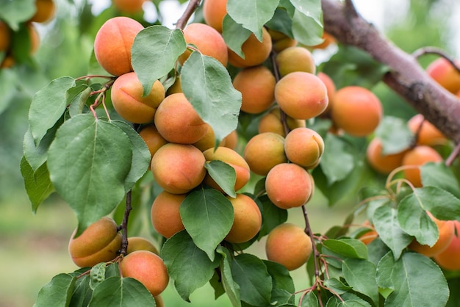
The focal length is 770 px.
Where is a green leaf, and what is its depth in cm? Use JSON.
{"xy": [90, 167], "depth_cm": 56.5}
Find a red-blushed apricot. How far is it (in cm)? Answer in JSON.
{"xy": [116, 44], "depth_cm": 63.3}
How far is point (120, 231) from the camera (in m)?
0.659
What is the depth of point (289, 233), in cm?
68.7
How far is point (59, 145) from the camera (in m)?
0.561
